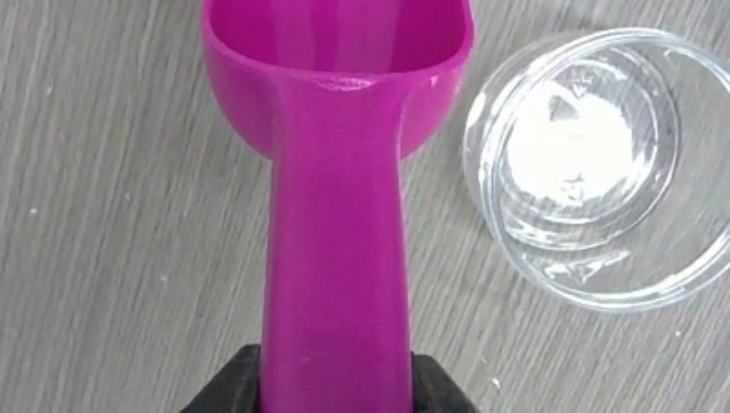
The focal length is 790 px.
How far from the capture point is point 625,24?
11.08 inches

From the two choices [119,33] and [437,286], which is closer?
[119,33]

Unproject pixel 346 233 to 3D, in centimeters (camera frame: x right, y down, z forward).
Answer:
(-0.3, 0.4, 12.3)

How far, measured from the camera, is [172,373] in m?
0.302

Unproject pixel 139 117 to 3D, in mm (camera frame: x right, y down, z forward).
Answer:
(-80, -31, 281)

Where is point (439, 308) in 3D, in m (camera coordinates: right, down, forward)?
(0.028, 0.039, 0.300)

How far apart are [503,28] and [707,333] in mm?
143

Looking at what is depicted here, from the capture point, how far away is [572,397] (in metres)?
0.309

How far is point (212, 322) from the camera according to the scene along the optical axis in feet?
0.976

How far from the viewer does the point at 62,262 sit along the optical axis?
0.955ft

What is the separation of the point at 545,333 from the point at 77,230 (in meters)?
0.181

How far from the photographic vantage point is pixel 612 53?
28.3 cm

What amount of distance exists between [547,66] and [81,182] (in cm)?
17.1

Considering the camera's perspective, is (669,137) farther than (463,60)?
Yes

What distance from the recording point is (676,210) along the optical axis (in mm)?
295

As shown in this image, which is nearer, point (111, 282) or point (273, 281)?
point (273, 281)

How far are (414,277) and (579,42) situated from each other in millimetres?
102

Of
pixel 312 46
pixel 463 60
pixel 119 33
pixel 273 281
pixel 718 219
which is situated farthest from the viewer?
pixel 718 219

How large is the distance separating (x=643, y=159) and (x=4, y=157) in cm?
23.1

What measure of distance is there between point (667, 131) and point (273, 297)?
0.215 metres

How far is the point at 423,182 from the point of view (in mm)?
290

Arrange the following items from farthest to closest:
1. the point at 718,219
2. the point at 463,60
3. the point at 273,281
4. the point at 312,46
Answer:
the point at 718,219, the point at 312,46, the point at 463,60, the point at 273,281

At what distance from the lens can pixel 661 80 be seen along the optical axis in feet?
0.934
